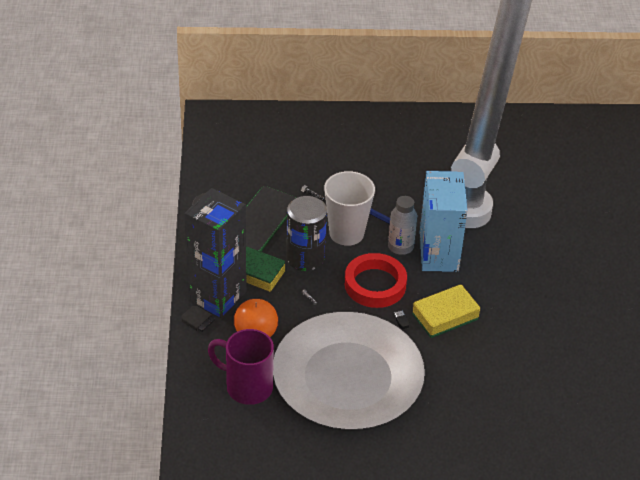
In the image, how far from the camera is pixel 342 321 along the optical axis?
92.56 inches

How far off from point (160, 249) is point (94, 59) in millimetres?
822

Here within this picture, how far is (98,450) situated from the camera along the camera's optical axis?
10.586 feet

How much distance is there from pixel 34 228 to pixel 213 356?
62.55 inches

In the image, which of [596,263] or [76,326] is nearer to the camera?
[596,263]

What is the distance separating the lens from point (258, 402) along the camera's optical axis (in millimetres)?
2244

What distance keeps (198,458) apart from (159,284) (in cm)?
146.1

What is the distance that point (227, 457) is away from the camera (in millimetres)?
2170

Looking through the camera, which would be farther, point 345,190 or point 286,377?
point 345,190

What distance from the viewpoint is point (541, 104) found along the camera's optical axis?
2791 mm

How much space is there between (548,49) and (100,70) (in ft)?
6.04

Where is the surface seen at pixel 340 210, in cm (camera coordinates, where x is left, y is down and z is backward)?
(-3.5, -5.0, -242.8)

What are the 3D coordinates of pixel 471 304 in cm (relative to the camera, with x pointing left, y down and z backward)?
(-25.1, 10.7, -236.9)

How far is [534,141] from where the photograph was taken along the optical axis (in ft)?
8.90

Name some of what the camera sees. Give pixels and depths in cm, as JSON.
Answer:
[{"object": "mug", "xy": [247, 365], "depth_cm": 217.6}, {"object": "cup", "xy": [348, 206], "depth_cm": 241.5}]

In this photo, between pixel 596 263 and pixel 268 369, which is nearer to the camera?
pixel 268 369

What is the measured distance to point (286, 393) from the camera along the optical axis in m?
2.24

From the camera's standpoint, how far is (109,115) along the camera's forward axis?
4.05 meters
